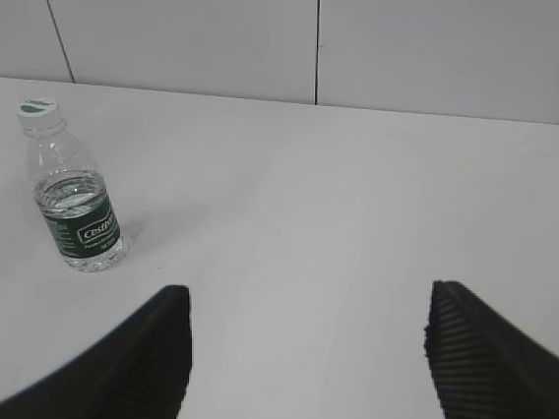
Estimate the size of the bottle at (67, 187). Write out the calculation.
Actual span ~ 17.1 cm
Edge pixels: (30, 100), (103, 268)
Span in pixels = sqrt((103 - 30)**2 + (268 - 100)**2) = 183 px
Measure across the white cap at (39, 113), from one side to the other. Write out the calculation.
Actual span ~ 2.6 cm
Edge pixels: (39, 98), (39, 129)
Span in pixels = 129 - 98 = 31 px
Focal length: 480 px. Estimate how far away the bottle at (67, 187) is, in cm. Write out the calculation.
Depth = focal length * actual span / span in pixels = 480 * 17.1 / 183 = 44.9 cm
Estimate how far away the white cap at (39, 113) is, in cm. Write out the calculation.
Depth = focal length * actual span / span in pixels = 480 * 2.6 / 31 = 40.3 cm
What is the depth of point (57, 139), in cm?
40.6
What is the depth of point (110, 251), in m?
0.481
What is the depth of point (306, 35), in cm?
69.4
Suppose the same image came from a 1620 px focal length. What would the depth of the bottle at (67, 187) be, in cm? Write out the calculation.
Depth = focal length * actual span / span in pixels = 1620 * 17.1 / 183 = 151.4 cm
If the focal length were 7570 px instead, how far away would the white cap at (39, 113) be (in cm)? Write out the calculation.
Depth = focal length * actual span / span in pixels = 7570 * 2.6 / 31 = 634.9 cm
